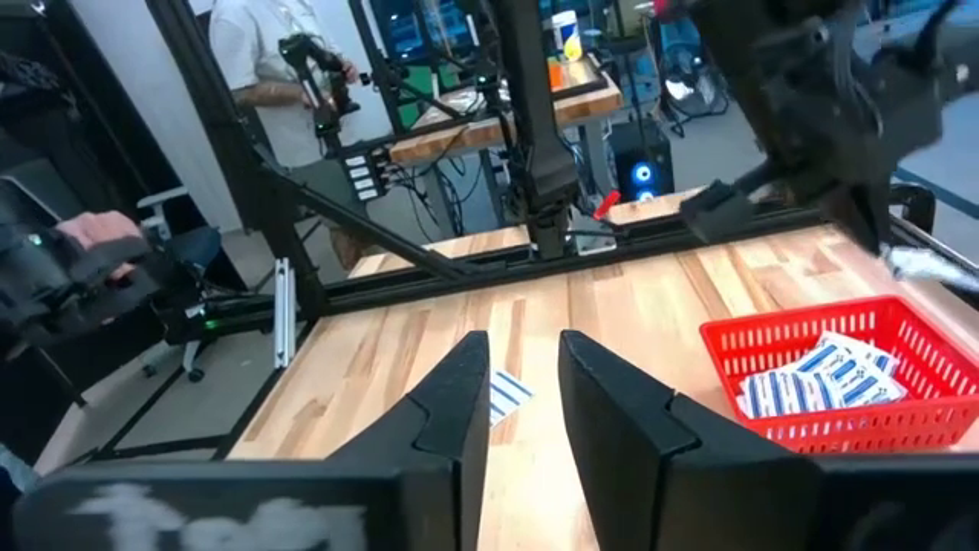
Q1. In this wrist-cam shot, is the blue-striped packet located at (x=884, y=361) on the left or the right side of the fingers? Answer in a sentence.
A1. Relative to my fingers, the blue-striped packet located at (x=884, y=361) is on my right.

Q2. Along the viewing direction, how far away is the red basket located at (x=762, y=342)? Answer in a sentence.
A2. Measured from the camera, the red basket located at (x=762, y=342) is 416 millimetres away.

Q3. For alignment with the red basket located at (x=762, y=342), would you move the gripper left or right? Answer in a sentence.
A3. To grasp the red basket located at (x=762, y=342), the jaws have to slide right.

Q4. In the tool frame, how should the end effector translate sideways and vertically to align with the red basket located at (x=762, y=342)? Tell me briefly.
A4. The gripper should go 222 millimetres right and 146 millimetres down.

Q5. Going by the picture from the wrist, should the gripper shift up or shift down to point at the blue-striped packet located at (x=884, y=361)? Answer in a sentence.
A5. To point right at the blue-striped packet located at (x=884, y=361), the image-frame shift for the gripper is down.

